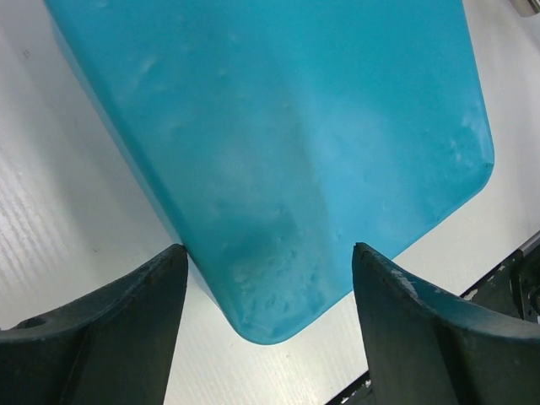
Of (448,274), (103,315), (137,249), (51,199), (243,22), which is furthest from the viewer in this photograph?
(448,274)

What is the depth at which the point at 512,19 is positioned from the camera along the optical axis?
1.036 ft

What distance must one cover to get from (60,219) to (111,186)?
28mm

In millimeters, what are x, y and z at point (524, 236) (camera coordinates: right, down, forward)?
(265, 36, 374)

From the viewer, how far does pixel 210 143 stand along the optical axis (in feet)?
0.468

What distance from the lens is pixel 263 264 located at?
0.523ft

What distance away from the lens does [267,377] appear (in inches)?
9.77

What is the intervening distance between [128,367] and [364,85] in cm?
15.0

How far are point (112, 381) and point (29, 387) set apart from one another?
1.00 inches

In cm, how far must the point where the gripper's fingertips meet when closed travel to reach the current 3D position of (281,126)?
5.2

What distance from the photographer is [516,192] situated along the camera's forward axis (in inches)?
14.02

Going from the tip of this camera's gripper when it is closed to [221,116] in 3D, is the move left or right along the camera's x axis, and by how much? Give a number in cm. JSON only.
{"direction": "left", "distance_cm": 1.9}

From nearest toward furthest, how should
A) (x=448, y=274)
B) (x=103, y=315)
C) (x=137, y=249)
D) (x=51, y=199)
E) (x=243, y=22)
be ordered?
(x=103, y=315)
(x=243, y=22)
(x=51, y=199)
(x=137, y=249)
(x=448, y=274)

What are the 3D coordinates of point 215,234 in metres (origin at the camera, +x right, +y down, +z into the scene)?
(-0.022, 0.013, 0.148)

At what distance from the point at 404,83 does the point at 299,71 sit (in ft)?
0.201

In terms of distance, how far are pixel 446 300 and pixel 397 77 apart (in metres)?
0.129

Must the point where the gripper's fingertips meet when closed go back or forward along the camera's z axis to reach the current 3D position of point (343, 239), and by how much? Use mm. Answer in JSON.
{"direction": "forward", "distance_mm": 29}

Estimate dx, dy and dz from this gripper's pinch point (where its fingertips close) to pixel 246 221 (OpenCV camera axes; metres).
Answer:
(-0.009, -0.011, 0.004)

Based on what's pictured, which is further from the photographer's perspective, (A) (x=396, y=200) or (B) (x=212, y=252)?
(A) (x=396, y=200)

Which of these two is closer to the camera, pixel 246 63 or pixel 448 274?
pixel 246 63

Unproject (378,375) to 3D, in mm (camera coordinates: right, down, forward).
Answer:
(33, 53, 110)

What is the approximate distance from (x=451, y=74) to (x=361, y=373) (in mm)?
229

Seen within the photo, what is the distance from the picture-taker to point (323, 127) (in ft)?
0.541

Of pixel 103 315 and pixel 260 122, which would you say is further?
pixel 260 122

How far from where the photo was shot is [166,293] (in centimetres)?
11.6

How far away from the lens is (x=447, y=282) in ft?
1.066

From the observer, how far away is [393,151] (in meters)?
0.185
